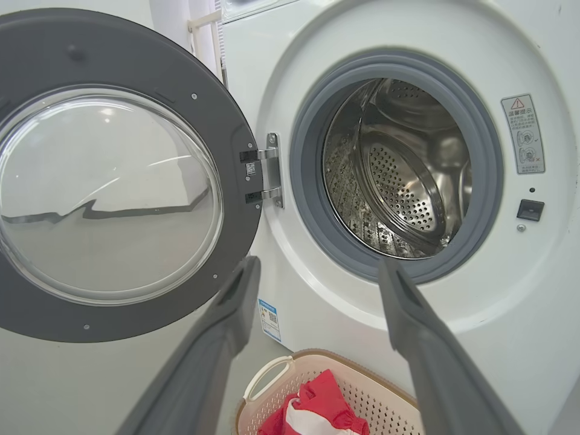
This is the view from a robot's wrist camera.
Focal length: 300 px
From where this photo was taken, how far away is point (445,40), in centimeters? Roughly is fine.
29 cm
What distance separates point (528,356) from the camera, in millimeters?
318 mm
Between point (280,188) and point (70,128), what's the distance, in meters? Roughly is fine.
0.31 m
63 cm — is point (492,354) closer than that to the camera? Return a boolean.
true
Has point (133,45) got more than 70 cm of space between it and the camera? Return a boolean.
false
